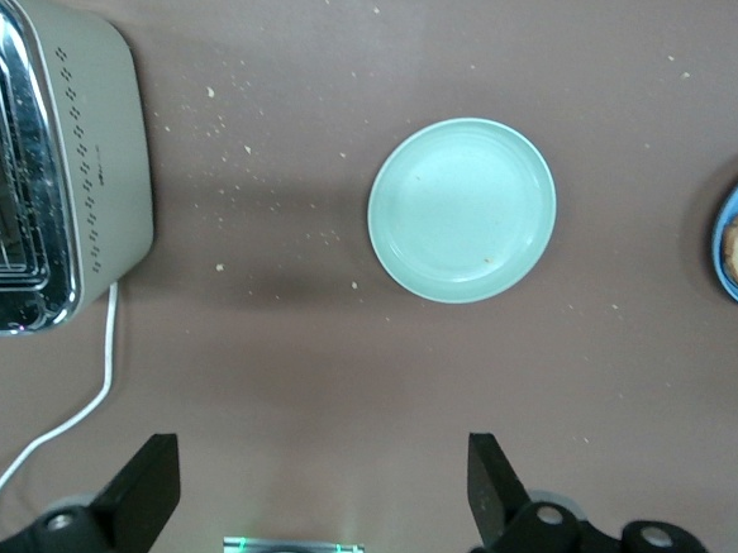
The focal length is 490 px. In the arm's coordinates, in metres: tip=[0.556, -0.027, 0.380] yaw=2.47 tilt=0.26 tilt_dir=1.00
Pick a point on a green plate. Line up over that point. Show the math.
Green plate: at (462, 201)
Spot straight below the gripper: (336, 194)
Offset right in the picture ≈ 0.138 m
Offset up in the picture ≈ -0.011 m
Picture right, in the arm's axes = (cos(yaw), sin(yaw)) = (cos(2.47), sin(2.47)) = (-0.783, 0.622)
Picture up, in the arm's axes = (-sin(yaw), cos(yaw)) = (-0.622, -0.783)
Move = offset right * picture right + offset up * picture up = 0.138 * (-0.783, 0.622) + (-0.011) * (-0.622, -0.783) = (-0.101, 0.094) m
Target = tip + move = (0.556, -0.027) + (-0.101, 0.094) = (0.455, 0.067) m
Distance to move = sqrt((-0.101)^2 + 0.094^2) = 0.138 m
Lined up before the move (within 0.02 m)? 0.138 >= 0.02, so no
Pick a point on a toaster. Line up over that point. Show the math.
Toaster: at (50, 192)
Spot straight below the gripper: (336, 194)
Offset right in the picture ≈ -0.193 m
Offset up in the picture ≈ 0.046 m
Picture right, in the arm's axes = (cos(yaw), sin(yaw)) = (cos(2.47), sin(2.47)) = (-0.783, 0.622)
Picture up, in the arm's axes = (-sin(yaw), cos(yaw)) = (-0.622, -0.783)
Move = offset right * picture right + offset up * picture up = -0.193 * (-0.783, 0.622) + 0.046 * (-0.622, -0.783) = (0.123, -0.156) m
Target = tip + move = (0.556, -0.027) + (0.123, -0.156) = (0.679, -0.183) m
Distance to move = sqrt(0.123^2 + (-0.156)^2) = 0.199 m
Lined up before the move (within 0.02 m)? 0.199 >= 0.02, so no
